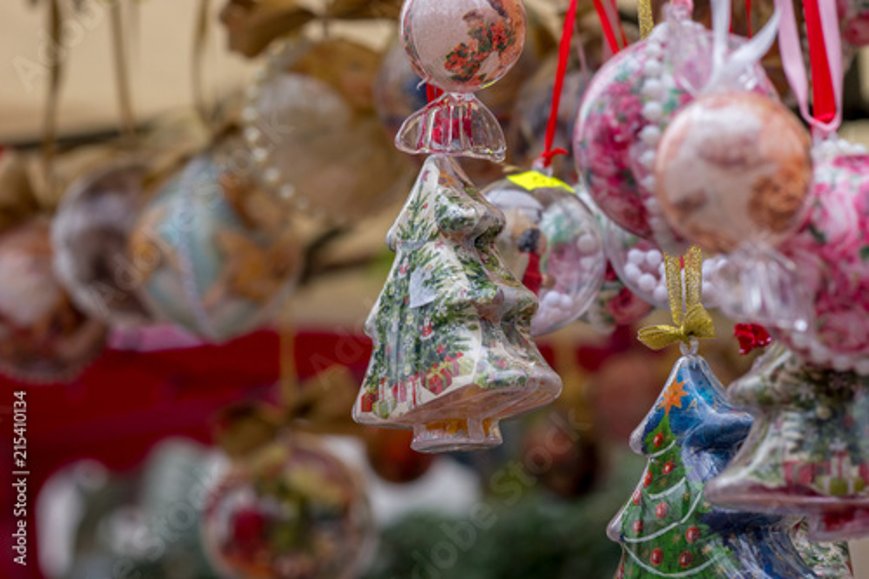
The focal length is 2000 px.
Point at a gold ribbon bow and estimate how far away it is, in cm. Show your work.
Location: (692, 305)
Edges: (673, 343), (696, 247)
Span in the image = √((696 - 673)² + (343 - 247)²) = 99 px
Physical span ≈ 3.4 cm
Depth = focal length · physical span / span in the image = 2000 · 3.4 / 99 = 68.7 cm
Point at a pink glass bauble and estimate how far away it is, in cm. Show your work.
Location: (643, 120)
Edges: (607, 214), (683, 18)
Span in the image = √((683 - 607)² + (214 - 18)²) = 210 px
Physical span ≈ 6.4 cm
Depth = focal length · physical span / span in the image = 2000 · 6.4 / 210 = 61.0 cm
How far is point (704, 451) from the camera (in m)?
0.68
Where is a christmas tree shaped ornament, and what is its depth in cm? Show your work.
Location: (689, 465)
Edges: (668, 256), (706, 576)
Span in the image = √((706 - 668)² + (576 - 256)²) = 322 px
Physical span ≈ 10.8 cm
Depth = focal length · physical span / span in the image = 2000 · 10.8 / 322 = 67.1 cm
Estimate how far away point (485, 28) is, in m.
0.66
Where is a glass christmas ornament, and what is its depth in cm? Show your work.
Location: (451, 322)
Edges: (444, 155), (454, 447)
Span in the image = √((454 - 444)² + (447 - 155)²) = 292 px
Physical span ≈ 9.7 cm
Depth = focal length · physical span / span in the image = 2000 · 9.7 / 292 = 66.4 cm
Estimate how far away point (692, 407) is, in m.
0.68
